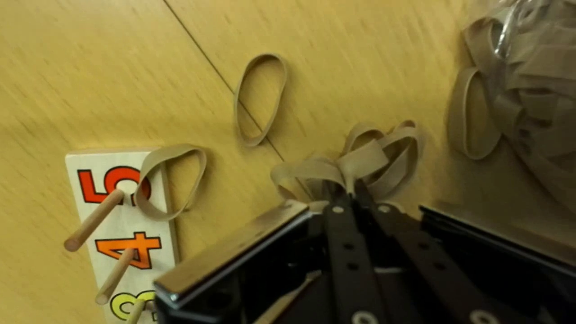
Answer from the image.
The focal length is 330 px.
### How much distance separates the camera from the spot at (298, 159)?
about 20.7 cm

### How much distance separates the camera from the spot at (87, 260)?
about 22.7 cm

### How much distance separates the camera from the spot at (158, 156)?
about 18.9 cm

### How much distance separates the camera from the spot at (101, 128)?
about 19.5 cm

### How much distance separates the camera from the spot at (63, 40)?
about 17.7 cm

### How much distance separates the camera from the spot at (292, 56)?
about 18.5 cm

